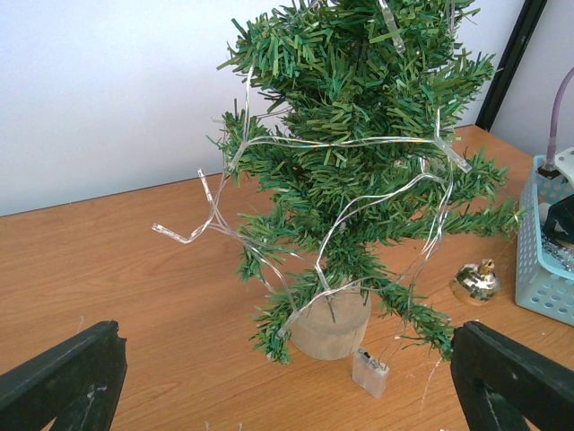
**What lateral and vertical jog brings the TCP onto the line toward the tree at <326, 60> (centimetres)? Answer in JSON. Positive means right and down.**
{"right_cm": 2.2, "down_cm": -6.9}

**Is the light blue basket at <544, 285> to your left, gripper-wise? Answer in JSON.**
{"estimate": false}

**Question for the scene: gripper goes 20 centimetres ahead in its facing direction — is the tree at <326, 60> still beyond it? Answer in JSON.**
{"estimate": false}

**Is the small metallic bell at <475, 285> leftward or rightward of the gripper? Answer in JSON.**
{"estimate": "right"}

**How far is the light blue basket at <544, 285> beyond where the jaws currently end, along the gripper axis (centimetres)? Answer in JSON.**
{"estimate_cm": 26.8}

